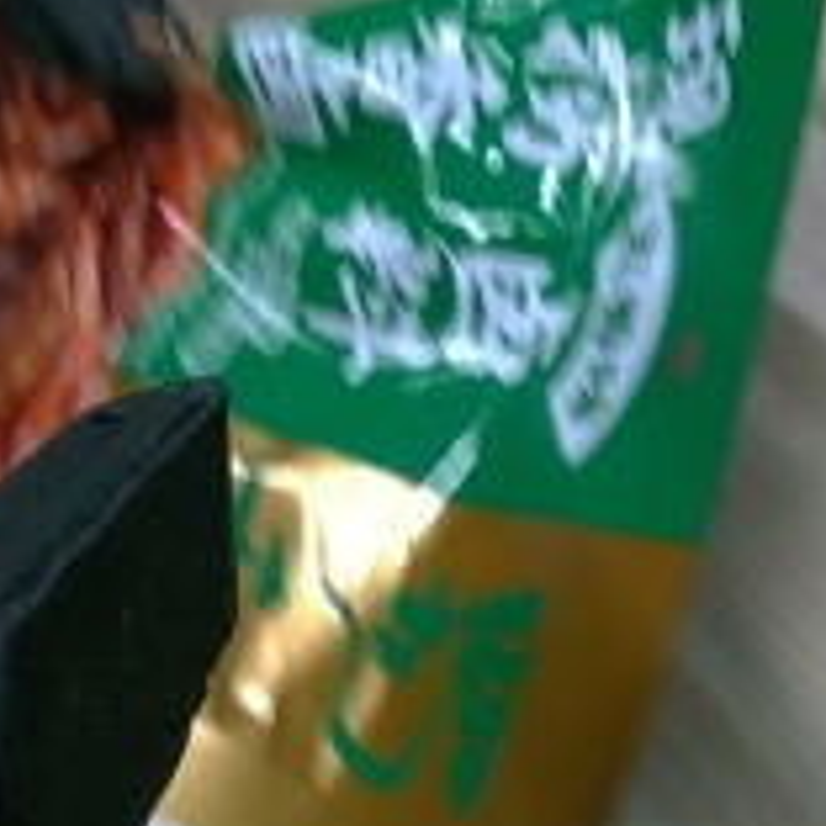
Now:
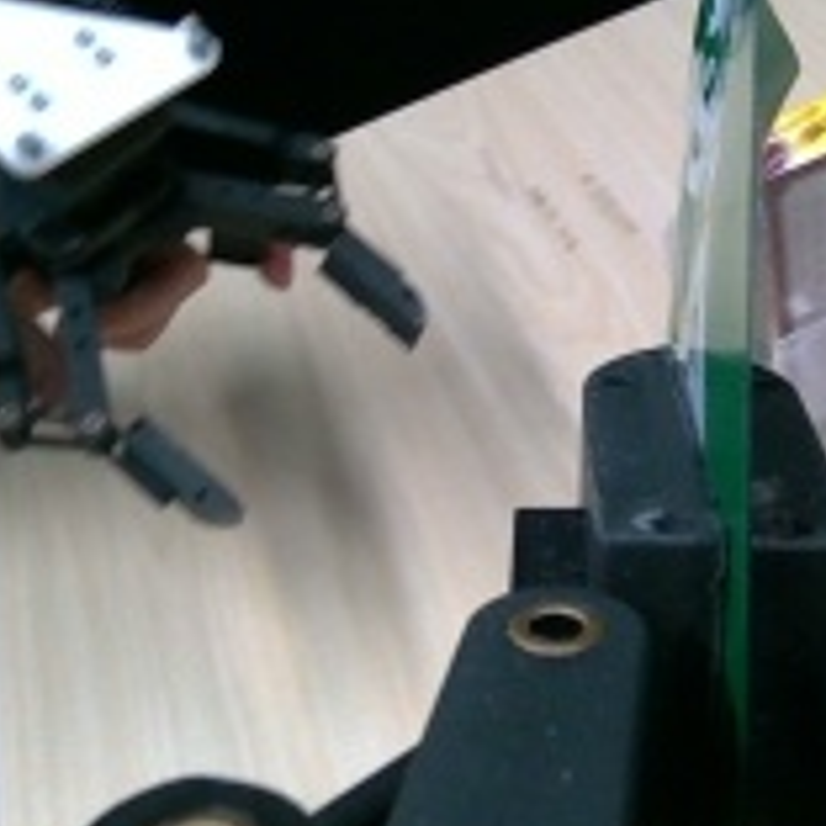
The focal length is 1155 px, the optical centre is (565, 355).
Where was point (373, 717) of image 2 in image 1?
hidden
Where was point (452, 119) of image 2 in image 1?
out of view
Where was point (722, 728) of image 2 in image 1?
on the gripper
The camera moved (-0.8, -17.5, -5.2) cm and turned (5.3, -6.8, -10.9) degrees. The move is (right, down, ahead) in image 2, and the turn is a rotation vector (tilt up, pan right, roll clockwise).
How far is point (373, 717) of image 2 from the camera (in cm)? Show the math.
Match in image 1: hidden, so can't triangulate
Depth ≈ 35.8 cm
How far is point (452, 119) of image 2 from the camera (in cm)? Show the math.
Match in image 1: out of view, so can't triangulate
Depth ≈ 58.1 cm
